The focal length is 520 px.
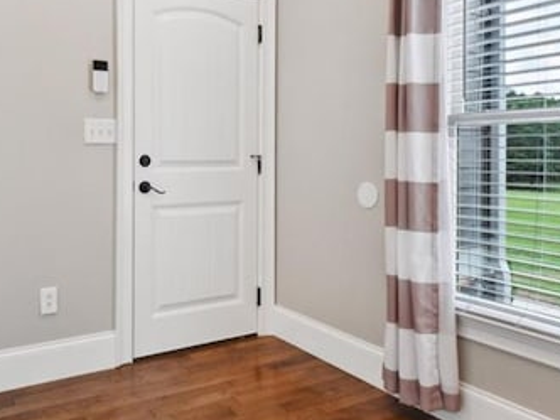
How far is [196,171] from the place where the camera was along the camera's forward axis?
2.85 meters

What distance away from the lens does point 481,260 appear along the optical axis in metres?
2.30

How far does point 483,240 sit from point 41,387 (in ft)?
6.66

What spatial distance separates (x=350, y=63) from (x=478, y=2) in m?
0.65

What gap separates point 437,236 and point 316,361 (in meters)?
1.05

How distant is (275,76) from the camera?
312 centimetres

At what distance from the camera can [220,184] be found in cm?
296

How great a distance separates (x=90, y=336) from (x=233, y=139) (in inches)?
52.4

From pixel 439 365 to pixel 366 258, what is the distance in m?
0.60

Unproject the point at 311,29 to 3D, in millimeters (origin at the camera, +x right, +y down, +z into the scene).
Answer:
(158, -993, 2891)

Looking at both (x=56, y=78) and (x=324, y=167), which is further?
(x=324, y=167)

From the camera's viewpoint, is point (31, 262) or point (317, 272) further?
point (317, 272)

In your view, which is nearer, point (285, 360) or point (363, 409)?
point (363, 409)

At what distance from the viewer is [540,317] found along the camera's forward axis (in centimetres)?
212

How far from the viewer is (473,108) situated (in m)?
2.26

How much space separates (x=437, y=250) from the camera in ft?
7.33

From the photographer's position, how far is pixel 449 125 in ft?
7.58

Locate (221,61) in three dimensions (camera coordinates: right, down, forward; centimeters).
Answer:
(-33, -84, 290)

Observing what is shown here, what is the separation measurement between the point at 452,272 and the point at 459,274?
11 cm

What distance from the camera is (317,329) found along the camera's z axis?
9.66ft

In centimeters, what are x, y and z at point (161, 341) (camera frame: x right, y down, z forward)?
(-65, 71, 280)
